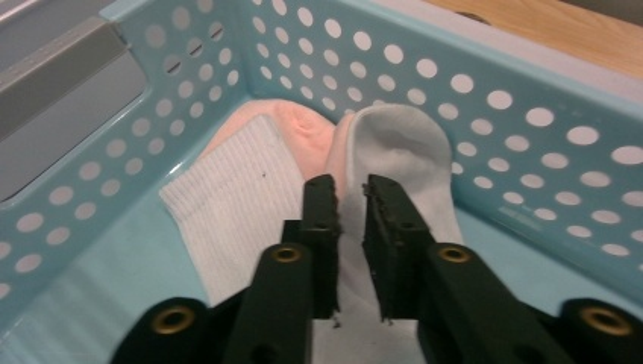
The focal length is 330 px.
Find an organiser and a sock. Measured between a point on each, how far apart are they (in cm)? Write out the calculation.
Organiser: pixel (340, 56), depth ≈ 15.4 cm
Sock: pixel (231, 200), depth ≈ 16.4 cm
Difference in the image plane ≈ 8.6 cm
Depth difference = 16.4 - 15.4 = 1.0 cm
Straight-line distance = √(difference in the image plane² + depth difference²) = √(8.6² + 1.0²) = 8.7 cm
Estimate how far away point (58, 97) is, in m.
0.125
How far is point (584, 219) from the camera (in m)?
0.139
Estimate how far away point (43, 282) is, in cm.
15.3
